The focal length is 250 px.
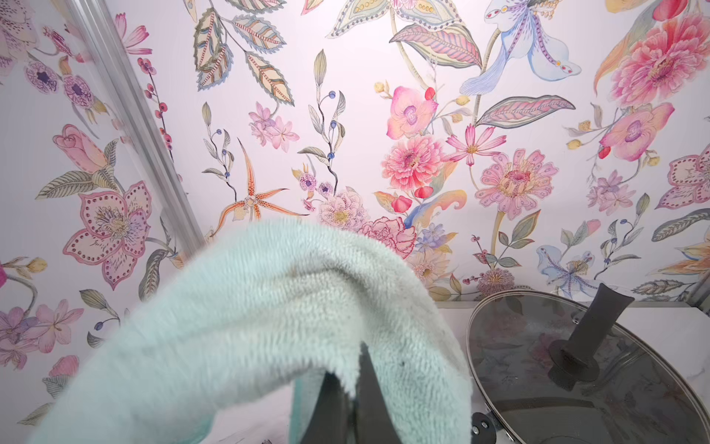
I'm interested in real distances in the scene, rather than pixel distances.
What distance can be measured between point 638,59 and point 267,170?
65.4 centimetres

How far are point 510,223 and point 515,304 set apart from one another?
16.1 cm

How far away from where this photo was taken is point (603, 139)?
0.455 m

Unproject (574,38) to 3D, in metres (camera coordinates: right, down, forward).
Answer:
(0.345, -0.259, 0.385)

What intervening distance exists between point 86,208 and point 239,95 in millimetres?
289

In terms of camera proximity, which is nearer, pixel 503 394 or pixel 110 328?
pixel 503 394

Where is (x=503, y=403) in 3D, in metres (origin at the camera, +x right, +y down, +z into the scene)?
(0.225, 0.260, 0.370)

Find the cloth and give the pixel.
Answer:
[269,307]

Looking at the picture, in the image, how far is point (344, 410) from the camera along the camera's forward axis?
0.214ft

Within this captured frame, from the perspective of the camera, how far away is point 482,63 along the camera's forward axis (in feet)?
1.333

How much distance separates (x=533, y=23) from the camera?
378mm

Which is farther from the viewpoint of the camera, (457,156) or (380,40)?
(457,156)

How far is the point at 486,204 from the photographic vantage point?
53.2 cm

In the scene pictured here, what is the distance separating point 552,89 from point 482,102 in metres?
0.114

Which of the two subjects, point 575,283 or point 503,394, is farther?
point 575,283

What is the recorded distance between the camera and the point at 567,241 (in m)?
0.566

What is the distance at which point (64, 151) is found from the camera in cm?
35.7

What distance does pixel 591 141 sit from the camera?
458 millimetres
